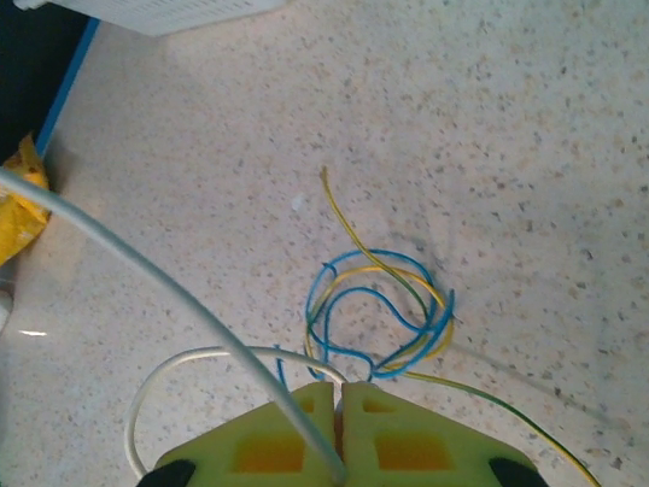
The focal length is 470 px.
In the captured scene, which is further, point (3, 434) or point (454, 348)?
point (3, 434)

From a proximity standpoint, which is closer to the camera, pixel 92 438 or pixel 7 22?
pixel 92 438

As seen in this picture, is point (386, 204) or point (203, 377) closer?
point (386, 204)

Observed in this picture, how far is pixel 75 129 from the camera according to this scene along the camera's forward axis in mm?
510

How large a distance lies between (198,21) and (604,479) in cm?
37.3

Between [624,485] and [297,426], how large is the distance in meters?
0.12

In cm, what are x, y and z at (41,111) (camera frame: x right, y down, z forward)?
(-37.5, -17.5, 62.3)

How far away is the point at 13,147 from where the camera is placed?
612 millimetres

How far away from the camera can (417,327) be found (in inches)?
7.36

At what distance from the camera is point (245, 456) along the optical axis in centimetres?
7.2

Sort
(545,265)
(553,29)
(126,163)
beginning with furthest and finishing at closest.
(126,163) > (553,29) > (545,265)

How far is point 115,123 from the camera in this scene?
17.47 inches

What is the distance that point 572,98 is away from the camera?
6.78 inches

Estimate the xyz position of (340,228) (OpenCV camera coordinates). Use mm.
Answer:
(8, -7, 228)

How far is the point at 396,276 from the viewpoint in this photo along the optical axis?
18.4 cm

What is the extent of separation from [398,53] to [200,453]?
21.8 cm

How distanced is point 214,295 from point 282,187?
0.07 metres

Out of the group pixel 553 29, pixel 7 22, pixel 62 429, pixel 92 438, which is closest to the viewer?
pixel 553 29

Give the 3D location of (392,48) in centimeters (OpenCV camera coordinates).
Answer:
(3.5, -10.0, 23.9)

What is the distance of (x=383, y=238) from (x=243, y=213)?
0.10 m

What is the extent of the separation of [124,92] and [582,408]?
0.46 meters

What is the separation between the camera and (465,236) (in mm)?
185

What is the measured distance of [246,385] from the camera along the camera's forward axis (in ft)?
0.78
